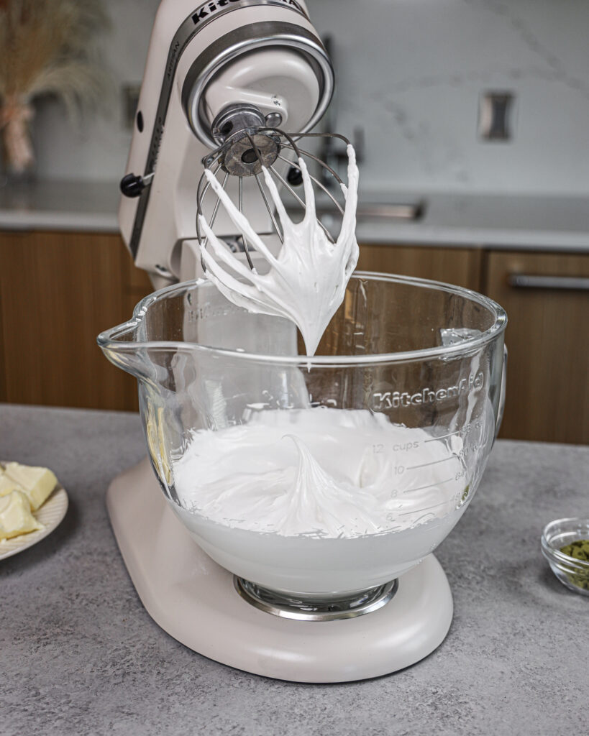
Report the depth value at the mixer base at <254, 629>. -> 74.5 cm
